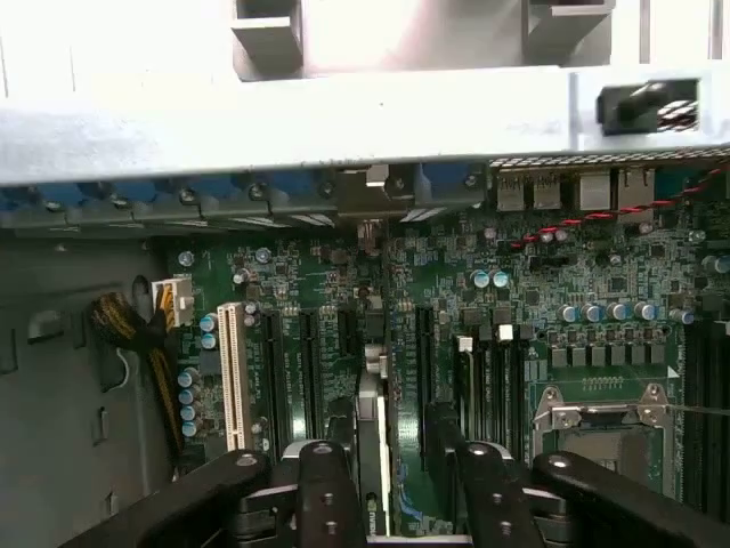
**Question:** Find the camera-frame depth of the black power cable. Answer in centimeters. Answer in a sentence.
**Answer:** In this image, the depth of the black power cable is roughly 17.6 centimeters.

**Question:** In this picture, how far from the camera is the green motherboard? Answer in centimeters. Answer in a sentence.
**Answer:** Measured from the camera, the green motherboard is 24.2 centimeters away.

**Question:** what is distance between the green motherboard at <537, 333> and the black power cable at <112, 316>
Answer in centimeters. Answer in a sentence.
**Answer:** The estimated distance from the black power cable at <112, 316> to the green motherboard at <537, 333> is 20.4 centimeters.

